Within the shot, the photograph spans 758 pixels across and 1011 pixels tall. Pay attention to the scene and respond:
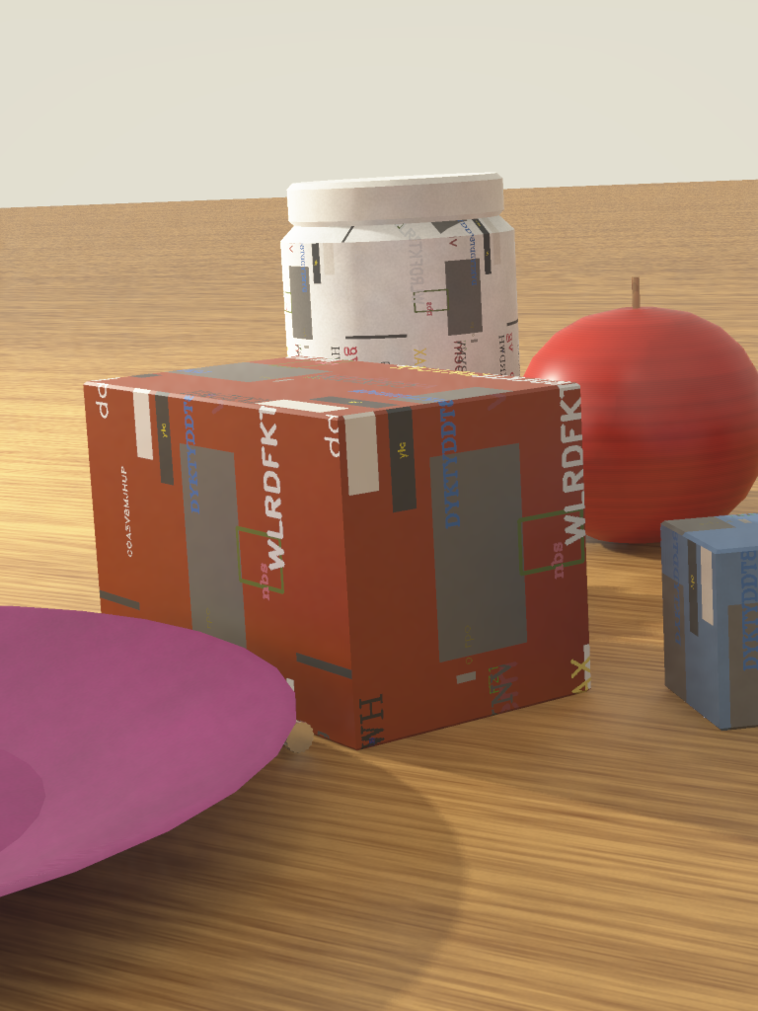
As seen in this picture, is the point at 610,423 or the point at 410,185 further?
the point at 410,185

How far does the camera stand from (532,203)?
418.0 cm

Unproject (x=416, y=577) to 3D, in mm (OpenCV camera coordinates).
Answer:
(8, 16, 456)

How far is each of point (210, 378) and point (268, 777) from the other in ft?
0.429

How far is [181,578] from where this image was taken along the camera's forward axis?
50.8 centimetres

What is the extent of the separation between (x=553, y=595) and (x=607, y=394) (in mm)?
159

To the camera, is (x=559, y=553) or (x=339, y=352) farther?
(x=339, y=352)

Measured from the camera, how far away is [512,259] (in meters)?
0.707

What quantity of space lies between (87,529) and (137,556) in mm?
223

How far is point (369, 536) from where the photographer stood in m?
0.448

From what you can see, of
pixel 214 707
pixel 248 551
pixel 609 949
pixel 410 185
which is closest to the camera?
pixel 609 949

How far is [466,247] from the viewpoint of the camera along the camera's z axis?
0.683m

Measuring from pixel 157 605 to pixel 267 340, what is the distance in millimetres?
949

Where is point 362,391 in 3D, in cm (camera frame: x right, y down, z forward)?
(-0.4, -2.7, 48.3)

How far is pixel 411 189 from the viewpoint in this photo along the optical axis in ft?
2.220

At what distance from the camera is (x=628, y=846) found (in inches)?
15.10

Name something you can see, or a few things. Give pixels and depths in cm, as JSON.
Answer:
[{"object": "box", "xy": [353, 531], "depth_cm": 44.5}]

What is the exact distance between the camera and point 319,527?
452mm
